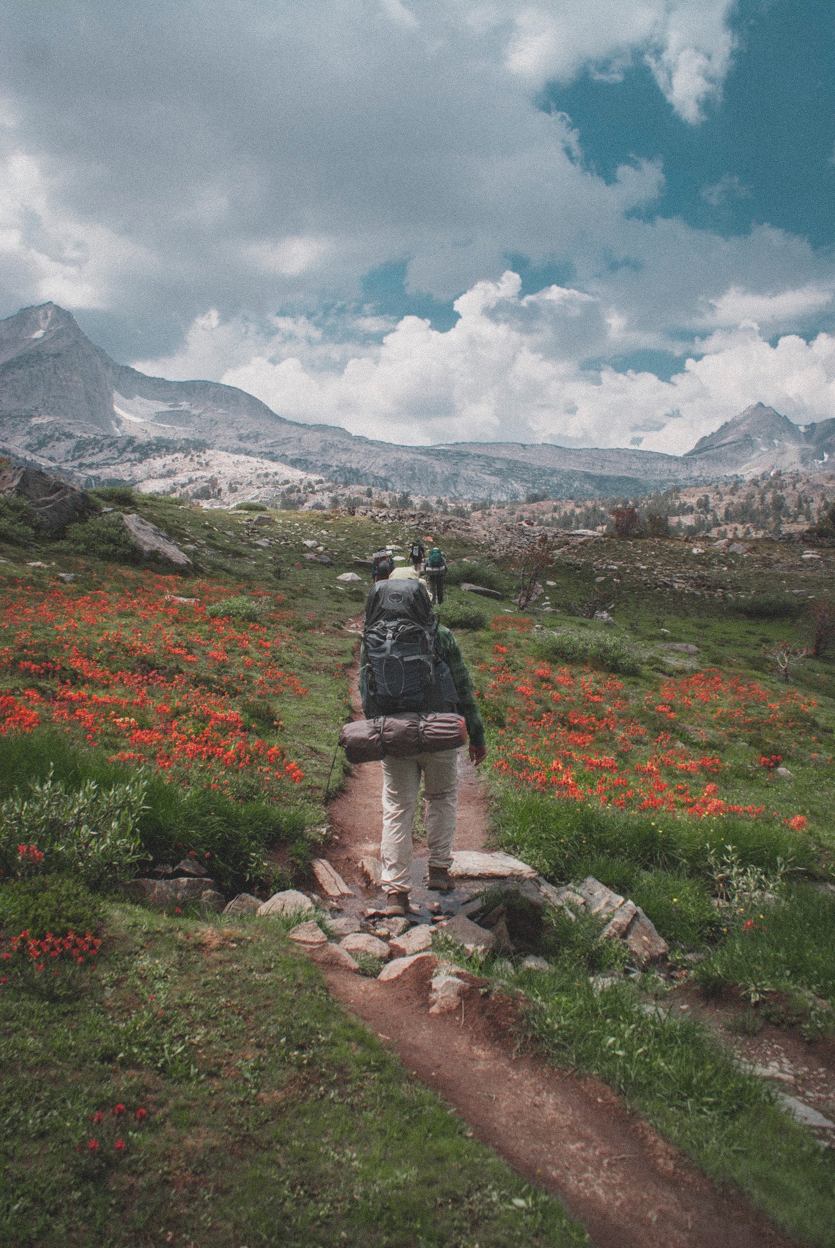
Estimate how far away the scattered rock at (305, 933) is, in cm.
543.4
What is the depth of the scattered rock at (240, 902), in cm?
591.8
